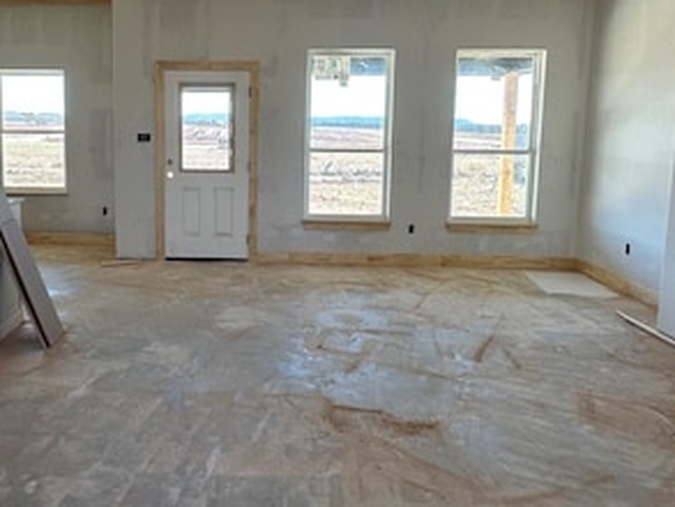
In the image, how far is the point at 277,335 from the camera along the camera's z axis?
453 centimetres

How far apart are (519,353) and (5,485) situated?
10.6 ft

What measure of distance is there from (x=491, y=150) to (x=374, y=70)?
4.92ft

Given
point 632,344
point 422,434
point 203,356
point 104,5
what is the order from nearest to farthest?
1. point 422,434
2. point 203,356
3. point 632,344
4. point 104,5

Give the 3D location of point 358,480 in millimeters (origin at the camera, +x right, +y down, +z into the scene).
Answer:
(54, 953, 2820)

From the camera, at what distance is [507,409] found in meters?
3.63

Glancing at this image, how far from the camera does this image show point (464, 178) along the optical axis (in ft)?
22.6

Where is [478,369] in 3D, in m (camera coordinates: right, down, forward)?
(0.82, 0.70, 4.17)

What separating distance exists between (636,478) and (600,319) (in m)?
2.44

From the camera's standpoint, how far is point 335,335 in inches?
182

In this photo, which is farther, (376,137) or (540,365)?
(376,137)

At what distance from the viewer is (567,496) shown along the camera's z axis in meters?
2.86

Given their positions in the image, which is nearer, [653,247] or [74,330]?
[74,330]

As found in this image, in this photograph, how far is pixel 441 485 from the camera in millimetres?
2849

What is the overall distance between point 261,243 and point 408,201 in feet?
5.31

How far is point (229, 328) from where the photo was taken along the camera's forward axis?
4.60 metres

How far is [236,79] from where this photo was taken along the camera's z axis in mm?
6256

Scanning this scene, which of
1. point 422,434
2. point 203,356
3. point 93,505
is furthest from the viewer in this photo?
point 203,356

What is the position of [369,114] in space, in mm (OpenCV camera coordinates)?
(288, -1497, 6592)

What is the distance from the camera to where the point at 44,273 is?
5.83 m

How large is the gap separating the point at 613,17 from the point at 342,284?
362cm

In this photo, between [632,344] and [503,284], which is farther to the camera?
[503,284]

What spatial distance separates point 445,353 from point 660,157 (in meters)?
2.67
